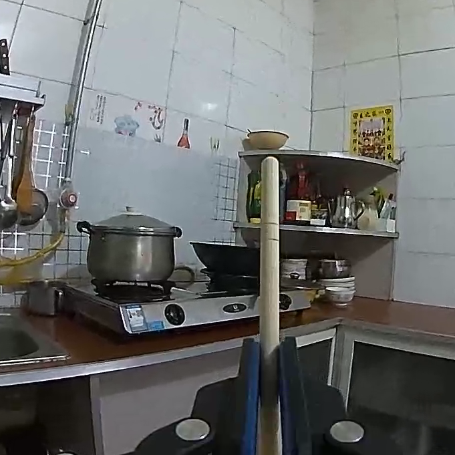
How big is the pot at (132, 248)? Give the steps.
Real size ≈ 22.7 cm
Opposite edges: (88, 244), (173, 245)
Size in the image = √((173 - 88)² + (245 - 244)²) = 85 px
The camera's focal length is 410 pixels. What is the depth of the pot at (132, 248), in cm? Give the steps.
Depth = focal length · real size / size in the image = 410 · 22.7 / 85 = 109.5 cm
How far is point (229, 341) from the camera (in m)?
1.009
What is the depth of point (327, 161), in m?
1.785
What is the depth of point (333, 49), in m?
2.114
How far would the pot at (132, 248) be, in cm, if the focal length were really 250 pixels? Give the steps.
Depth = focal length · real size / size in the image = 250 · 22.7 / 85 = 66.8 cm
